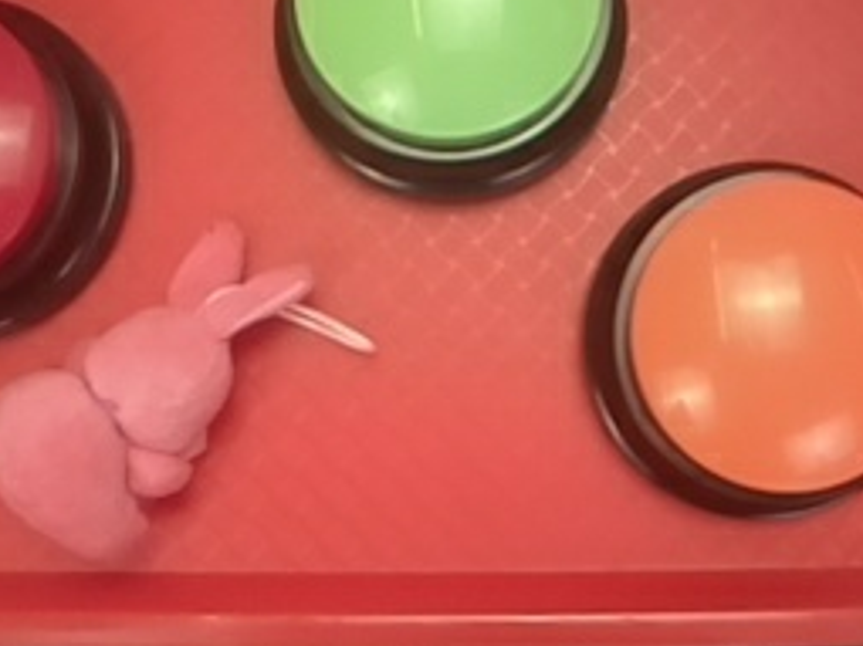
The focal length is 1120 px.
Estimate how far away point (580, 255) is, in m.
0.282
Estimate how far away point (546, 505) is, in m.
0.279
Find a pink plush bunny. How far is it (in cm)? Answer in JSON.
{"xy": [126, 407], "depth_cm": 24.8}
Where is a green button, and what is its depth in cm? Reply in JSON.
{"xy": [451, 5], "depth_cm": 25.1}
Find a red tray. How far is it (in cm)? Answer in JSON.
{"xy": [529, 536], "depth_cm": 27.8}
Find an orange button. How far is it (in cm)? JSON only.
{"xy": [773, 333], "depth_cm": 24.6}
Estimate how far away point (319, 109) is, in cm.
26.3
